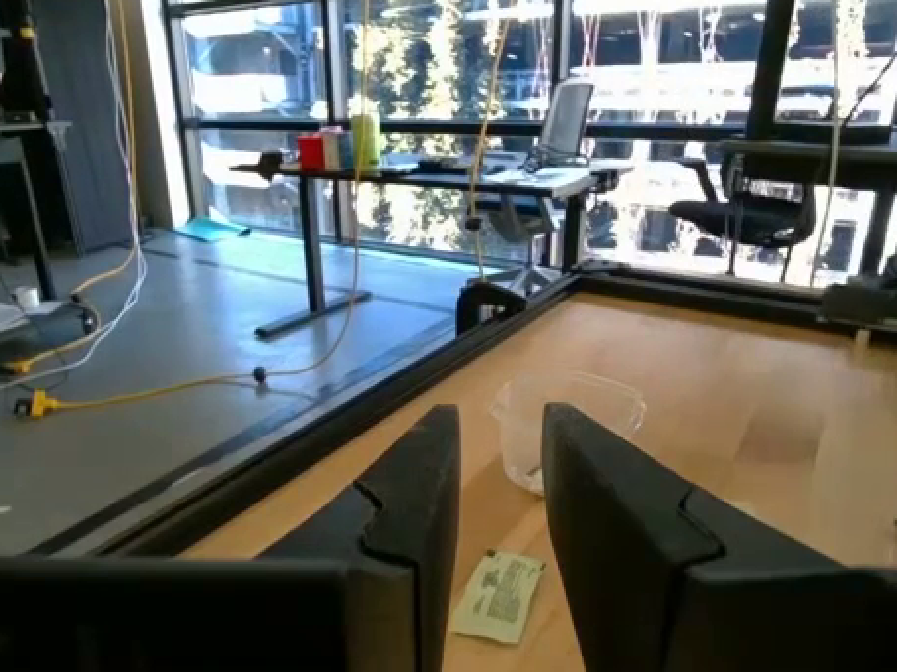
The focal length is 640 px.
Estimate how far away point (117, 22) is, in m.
3.994
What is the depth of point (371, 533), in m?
0.063
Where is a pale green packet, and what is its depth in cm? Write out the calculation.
Position in the image: (491, 613)
Endpoints: (468, 586), (530, 606)
Size in pixels = sqrt((530 - 468)^2 + (606 - 586)^2) = 65 px
True size: about 3.3 cm
Distance = focal length * true size / size in pixels = 640 * 3.3 / 65 = 32.5 cm
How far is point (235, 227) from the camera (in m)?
4.714
